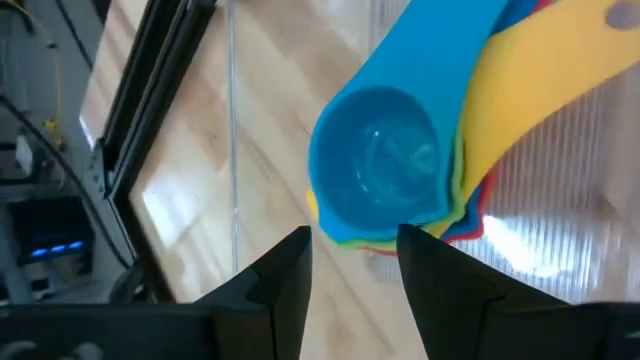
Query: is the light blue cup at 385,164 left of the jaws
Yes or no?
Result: no
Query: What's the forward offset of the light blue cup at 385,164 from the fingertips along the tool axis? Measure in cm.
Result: 6.4 centimetres
